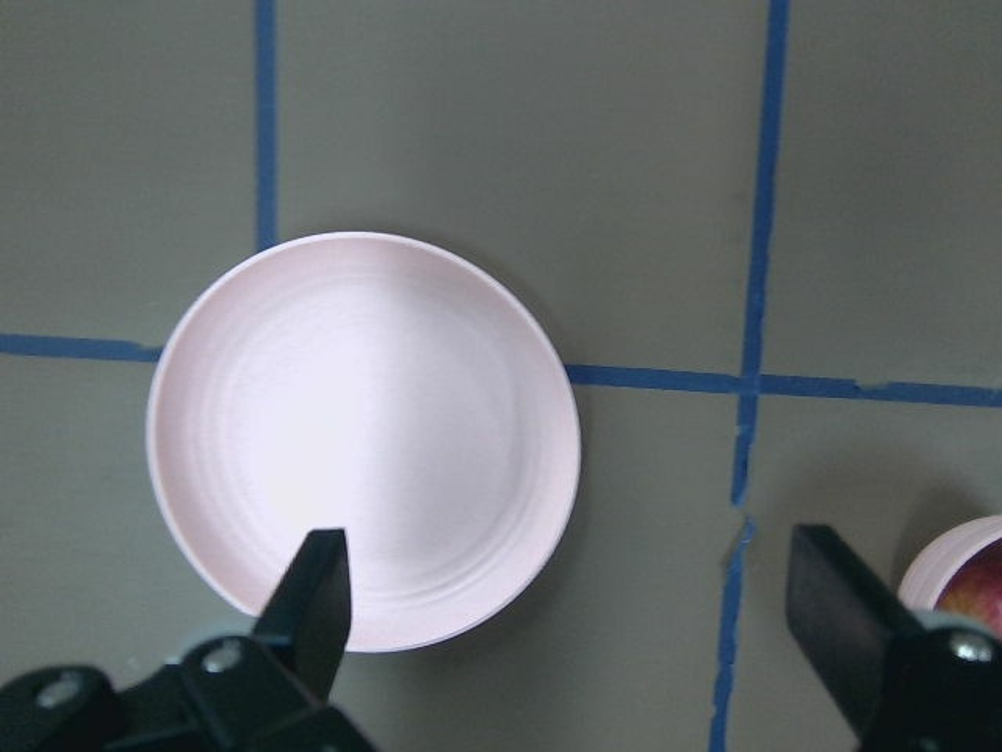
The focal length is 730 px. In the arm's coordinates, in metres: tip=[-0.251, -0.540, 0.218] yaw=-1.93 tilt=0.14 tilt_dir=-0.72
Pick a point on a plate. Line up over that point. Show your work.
Plate: pixel (356, 383)
Going straight down, the gripper lands at: (528, 421)
Gap right in the image ≈ -0.083 m
Gap up in the image ≈ 0.020 m
Image right, in the arm's axes = (cos(yaw), sin(yaw)) = (cos(-1.93), sin(-1.93)) = (-0.352, -0.936)
Image up, in the arm's axes = (-sin(yaw), cos(yaw)) = (0.936, -0.352)
Move = gap right · image right + gap up · image up = -0.083 · (-0.352, -0.936) + 0.020 · (0.936, -0.352) = (0.048, 0.071) m
Target = tip + move = (-0.251, -0.540) + (0.048, 0.071) = (-0.203, -0.469) m
Length of the move = √(0.048² + 0.071²) = 0.086 m
Already lined up (within 0.02 m)? 0.086 ≥ 0.02, so no
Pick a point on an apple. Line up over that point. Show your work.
Apple: pixel (973, 594)
Going straight down, the gripper lands at: (528, 421)
Gap right in the image ≈ 0.205 m
Gap up in the image ≈ -0.081 m
Image right, in the arm's axes = (cos(yaw), sin(yaw)) = (cos(-1.93), sin(-1.93)) = (-0.352, -0.936)
Image up, in the arm's axes = (-sin(yaw), cos(yaw)) = (0.936, -0.352)
Move = gap right · image right + gap up · image up = 0.205 · (-0.352, -0.936) + (-0.081) · (0.936, -0.352) = (-0.148, -0.163) m
Target = tip + move = (-0.251, -0.540) + (-0.148, -0.163) = (-0.399, -0.703) m
Length of the move = √((-0.148)² + (-0.163)²) = 0.220 m
Already lined up (within 0.02 m)? 0.220 ≥ 0.02, so no
